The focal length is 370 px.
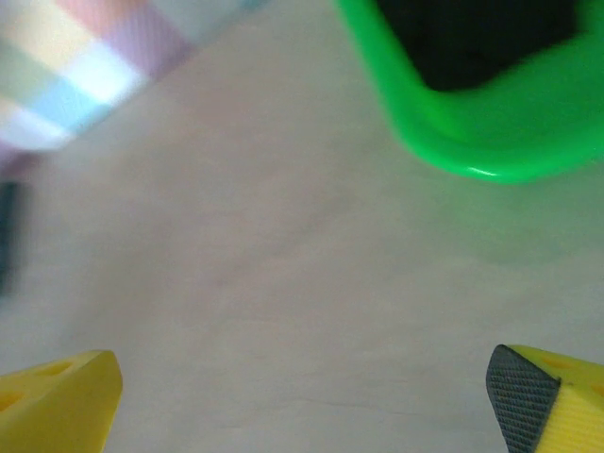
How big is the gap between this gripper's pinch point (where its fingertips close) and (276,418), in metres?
0.219

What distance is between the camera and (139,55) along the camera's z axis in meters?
0.514

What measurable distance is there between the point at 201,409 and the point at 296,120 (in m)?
0.280

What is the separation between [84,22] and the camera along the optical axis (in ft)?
1.514

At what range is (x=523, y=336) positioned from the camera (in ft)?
0.733

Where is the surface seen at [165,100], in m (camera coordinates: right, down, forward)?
(-0.178, -0.171, 0.496)

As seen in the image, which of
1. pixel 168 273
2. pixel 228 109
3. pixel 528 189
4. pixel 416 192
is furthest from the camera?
pixel 228 109

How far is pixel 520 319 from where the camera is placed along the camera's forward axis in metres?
0.227

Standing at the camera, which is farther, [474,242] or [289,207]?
[289,207]

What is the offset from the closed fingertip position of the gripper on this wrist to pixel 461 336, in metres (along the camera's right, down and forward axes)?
(0.105, 0.036, 0.147)

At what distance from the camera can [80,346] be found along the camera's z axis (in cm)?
41.6

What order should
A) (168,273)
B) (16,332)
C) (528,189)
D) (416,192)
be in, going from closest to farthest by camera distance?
1. (528,189)
2. (416,192)
3. (168,273)
4. (16,332)

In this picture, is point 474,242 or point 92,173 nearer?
point 474,242

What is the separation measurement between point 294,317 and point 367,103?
200 mm

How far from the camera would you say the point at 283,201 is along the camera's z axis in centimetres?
34.5

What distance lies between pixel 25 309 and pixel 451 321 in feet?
1.759

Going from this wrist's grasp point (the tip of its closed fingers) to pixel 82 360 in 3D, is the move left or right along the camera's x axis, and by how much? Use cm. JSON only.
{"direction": "left", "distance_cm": 4.9}

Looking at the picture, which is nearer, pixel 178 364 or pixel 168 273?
pixel 178 364

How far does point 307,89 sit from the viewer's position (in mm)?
377

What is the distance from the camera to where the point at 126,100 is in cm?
54.7

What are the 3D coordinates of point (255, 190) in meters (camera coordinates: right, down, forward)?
(-0.042, -0.037, 0.367)

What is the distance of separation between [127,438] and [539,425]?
0.373 meters

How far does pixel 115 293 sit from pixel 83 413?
1.230ft

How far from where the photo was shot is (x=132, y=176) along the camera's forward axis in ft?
1.563

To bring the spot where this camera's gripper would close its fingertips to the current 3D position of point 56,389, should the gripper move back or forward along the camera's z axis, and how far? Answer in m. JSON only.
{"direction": "back", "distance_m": 0.022}

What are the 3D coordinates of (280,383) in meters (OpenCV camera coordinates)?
(-0.013, 0.122, 0.288)

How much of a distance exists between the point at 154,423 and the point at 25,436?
31.6 cm
